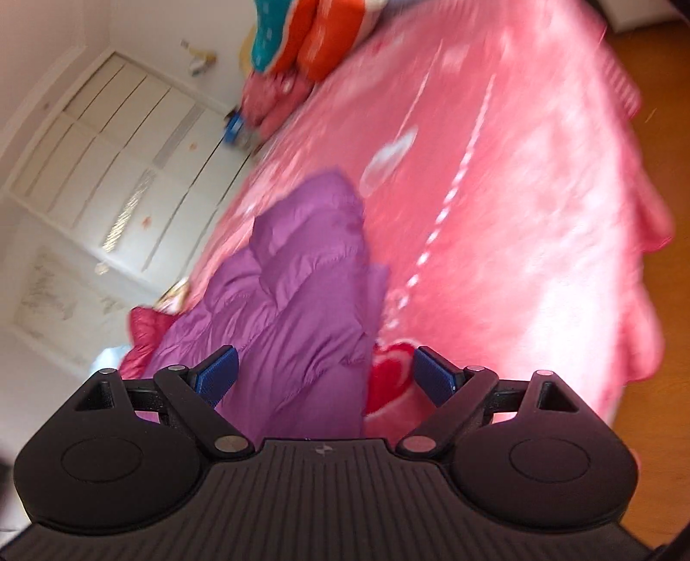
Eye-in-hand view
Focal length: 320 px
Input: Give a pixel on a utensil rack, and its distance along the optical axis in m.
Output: Not in this picture
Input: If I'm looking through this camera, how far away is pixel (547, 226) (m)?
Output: 0.152 m
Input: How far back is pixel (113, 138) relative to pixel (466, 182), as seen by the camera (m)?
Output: 1.871 m
